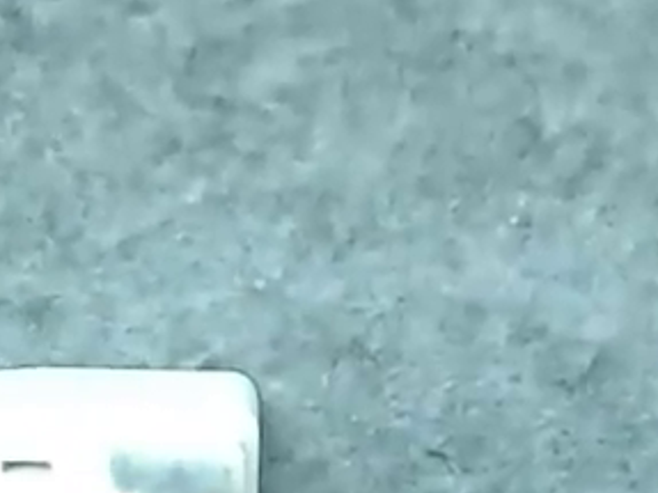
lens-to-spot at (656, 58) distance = 11 cm
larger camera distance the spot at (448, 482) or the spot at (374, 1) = the spot at (448, 482)
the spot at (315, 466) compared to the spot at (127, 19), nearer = the spot at (127, 19)
